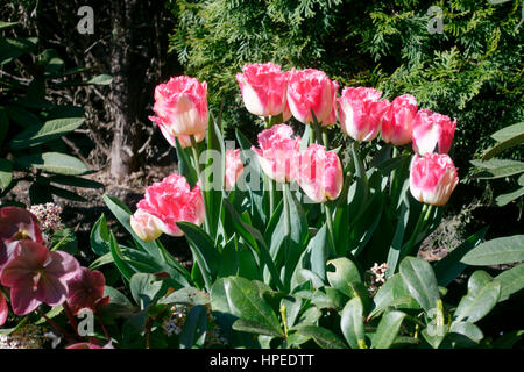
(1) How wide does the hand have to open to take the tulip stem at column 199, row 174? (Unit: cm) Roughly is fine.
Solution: 1
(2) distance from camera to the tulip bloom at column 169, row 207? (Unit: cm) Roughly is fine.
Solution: 94
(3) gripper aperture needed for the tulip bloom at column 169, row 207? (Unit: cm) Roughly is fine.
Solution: 6
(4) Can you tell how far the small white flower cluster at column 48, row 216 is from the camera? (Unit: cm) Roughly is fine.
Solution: 107
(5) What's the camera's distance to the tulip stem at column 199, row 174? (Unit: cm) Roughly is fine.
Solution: 102
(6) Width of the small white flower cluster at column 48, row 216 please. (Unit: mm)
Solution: 34
